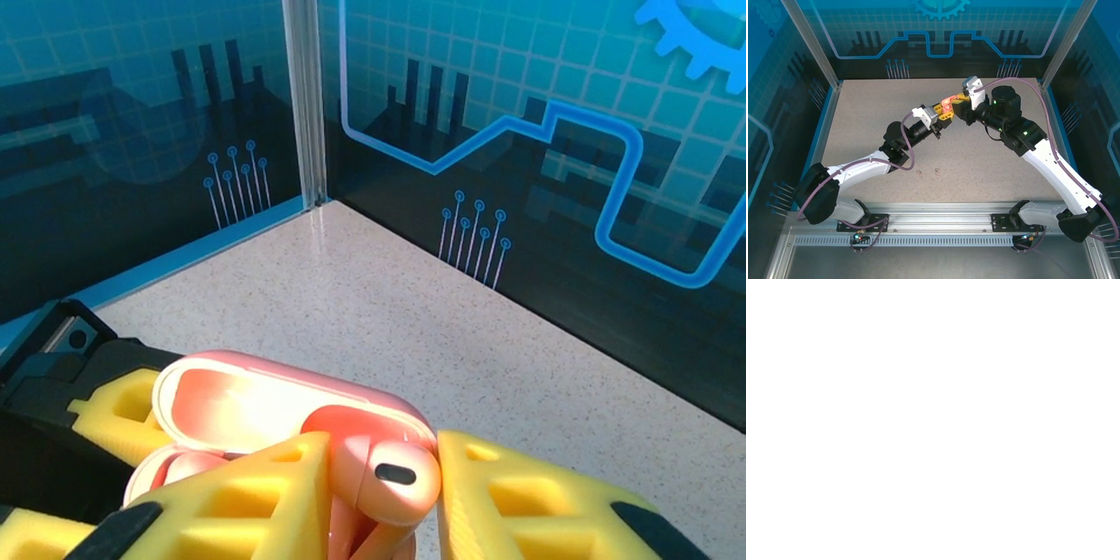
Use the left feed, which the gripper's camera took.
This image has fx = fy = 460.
Query: depth of the earbud at (391, 479)
Result: 3.2 inches
Query: Please give distance of the earbud at (391, 479) from the open lid at (269, 402).
Result: 1.2 inches
Query: I'd like to know which is nearer the camera: the open lid at (269, 402) or the point at (518, 80).
Result: the open lid at (269, 402)
Query: am i right that the point at (208, 144) is further from camera than the point at (704, 241)
(yes/no)
Result: yes
Query: Determine whether the point at (615, 249) or the point at (357, 25) is closer to the camera.
Result: the point at (615, 249)
Query: camera to the point at (329, 199) distance pls
Result: 37.2 inches
Query: What is the true 3D distance from the point at (615, 249) to the point at (208, 144)?
Result: 24.8 inches
Query: Is it more than 40 inches from the camera to the point at (697, 173)? (yes/no)
Result: no
